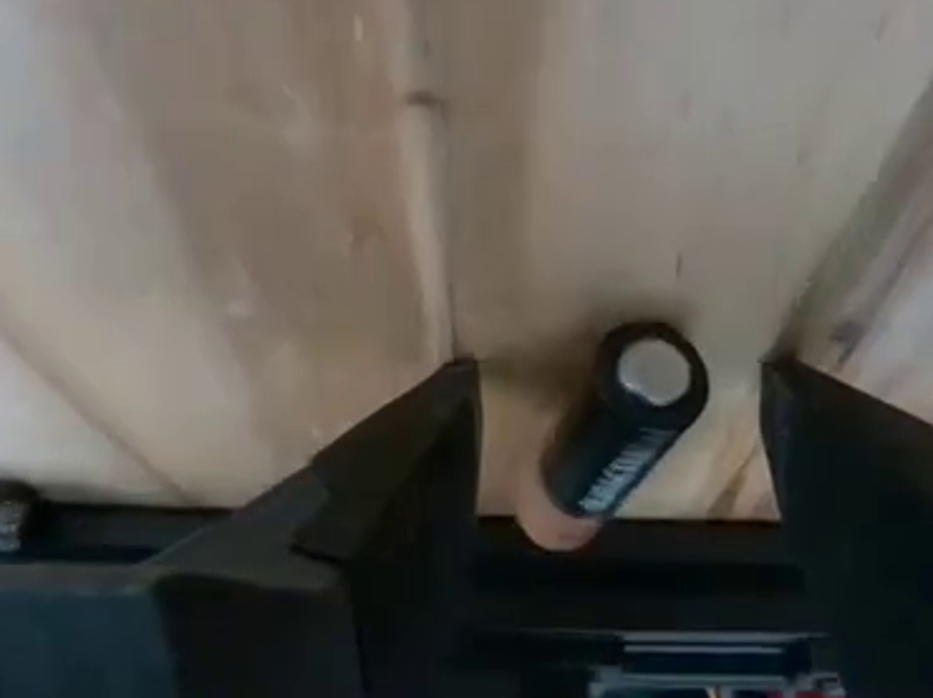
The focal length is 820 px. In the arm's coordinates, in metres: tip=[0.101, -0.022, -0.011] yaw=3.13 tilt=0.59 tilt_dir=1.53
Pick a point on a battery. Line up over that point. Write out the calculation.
Battery: pixel (616, 439)
Where the gripper would land: (635, 402)
Error right in the picture ≈ -0.003 m
Error up in the picture ≈ 0.004 m
Picture right, in the arm's axes = (cos(yaw), sin(yaw)) = (cos(3.13), sin(3.13)) = (-1.000, 0.012)
Picture up, in the arm's axes = (-sin(yaw), cos(yaw)) = (-0.012, -1.000)
Move = error right × picture right + error up × picture up = -0.003 × (-1.000, 0.012) + 0.004 × (-0.012, -1.000) = (0.003, -0.004) m
Goal = tip + move = (0.101, -0.022) + (0.003, -0.004) = (0.104, -0.026) m
Length of the move = √(0.003² + (-0.004)²) = 0.005 m
Lined up before the move (within 0.02 m)? 0.005 < 0.02, so yes
